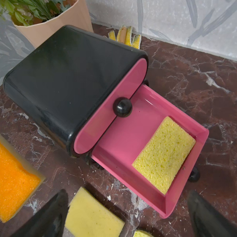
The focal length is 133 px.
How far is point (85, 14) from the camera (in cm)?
36.3
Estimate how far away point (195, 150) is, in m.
0.258
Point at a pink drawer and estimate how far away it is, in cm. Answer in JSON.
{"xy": [126, 131], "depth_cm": 28.0}
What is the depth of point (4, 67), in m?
0.563
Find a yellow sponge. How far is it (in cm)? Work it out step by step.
Pixel: (164, 154)
Edges: (148, 179), (183, 130)
Span in pixels = sqrt((183 - 148)**2 + (179 - 130)**2) = 60 px
Real span ~ 11.9 cm
Depth = focal length * real span / span in pixels = 133 * 11.9 / 60 = 26.4 cm
